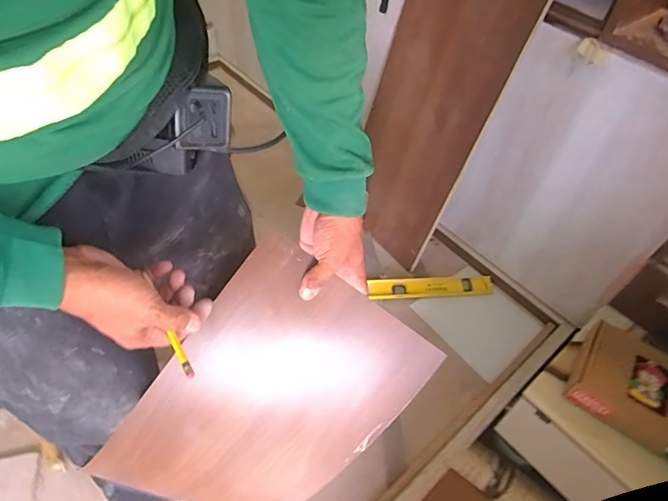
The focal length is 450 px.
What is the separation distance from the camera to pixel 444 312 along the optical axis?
1294 millimetres

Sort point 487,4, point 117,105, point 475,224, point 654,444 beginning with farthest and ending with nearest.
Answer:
point 475,224
point 487,4
point 654,444
point 117,105

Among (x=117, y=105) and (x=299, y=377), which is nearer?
(x=117, y=105)

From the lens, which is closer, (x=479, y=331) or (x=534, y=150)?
(x=534, y=150)

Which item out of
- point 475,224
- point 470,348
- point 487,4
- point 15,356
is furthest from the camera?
point 475,224

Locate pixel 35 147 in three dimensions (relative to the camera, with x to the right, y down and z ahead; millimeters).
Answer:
(-194, -67, 301)

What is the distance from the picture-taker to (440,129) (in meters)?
1.16

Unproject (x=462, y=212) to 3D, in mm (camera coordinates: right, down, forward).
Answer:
(395, -117, 1382)

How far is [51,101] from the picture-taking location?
0.890 ft

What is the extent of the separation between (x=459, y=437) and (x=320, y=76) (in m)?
0.94

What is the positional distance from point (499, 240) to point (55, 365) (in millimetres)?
1144

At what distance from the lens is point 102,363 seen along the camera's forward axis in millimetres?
508

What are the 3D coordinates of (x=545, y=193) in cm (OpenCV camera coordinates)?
(53.7, -14.4, 113.7)

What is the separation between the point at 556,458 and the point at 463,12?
3.453ft

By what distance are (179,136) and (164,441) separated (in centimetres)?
39.7

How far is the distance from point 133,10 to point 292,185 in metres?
1.44

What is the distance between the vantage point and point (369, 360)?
0.55m

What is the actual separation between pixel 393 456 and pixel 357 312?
645 millimetres

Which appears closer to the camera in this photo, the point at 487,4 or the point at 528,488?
the point at 487,4

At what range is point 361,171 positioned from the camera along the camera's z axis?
0.48m

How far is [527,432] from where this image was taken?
1.11 meters

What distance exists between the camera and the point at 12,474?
0.96 meters

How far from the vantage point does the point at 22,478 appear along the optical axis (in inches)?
37.80
